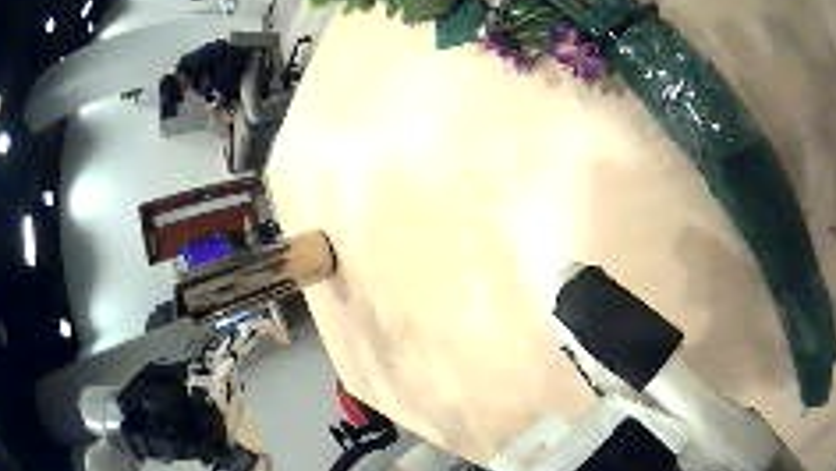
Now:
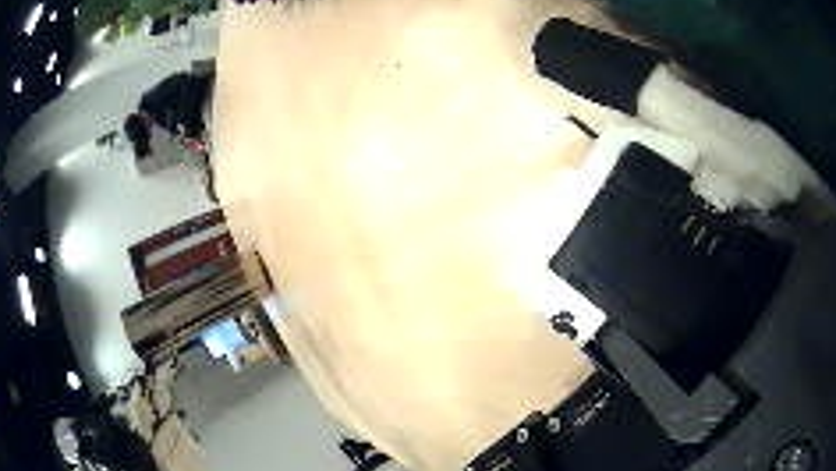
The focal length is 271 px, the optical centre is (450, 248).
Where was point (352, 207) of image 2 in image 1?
[503, 228]
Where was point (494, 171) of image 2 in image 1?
[629, 235]
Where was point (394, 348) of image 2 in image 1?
[499, 334]
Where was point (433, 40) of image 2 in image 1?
[612, 152]
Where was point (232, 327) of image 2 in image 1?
hidden
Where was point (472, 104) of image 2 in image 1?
[627, 197]
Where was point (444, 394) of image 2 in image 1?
[535, 369]
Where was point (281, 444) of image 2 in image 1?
[269, 420]
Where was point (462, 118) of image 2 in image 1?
[618, 202]
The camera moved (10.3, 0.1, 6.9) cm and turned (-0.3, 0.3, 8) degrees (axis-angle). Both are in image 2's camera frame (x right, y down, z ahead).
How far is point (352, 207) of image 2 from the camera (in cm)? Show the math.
Match in image 1: (503, 228)
Lens distortion: small
Corrected for the turn = (503, 228) rotated by (0.3, -0.3, -8) degrees = (498, 220)
Disparity in x = 498 - 352 = 146 px
Pixels from centre = 498 - 450 = 48 px
Depth = (focal length * move right - pixels from centre * move ahead) / disparity = (271 * 10.3 - 48 * 6.9) / 146 = (2791.3 - 331.2) / 146 = 2460.1 / 146 = 16.8 cm
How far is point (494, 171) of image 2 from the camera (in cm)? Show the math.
Match in image 1: (629, 235)
Lens distortion: too large to triangulate
Depth by eye ~ 9.5 cm
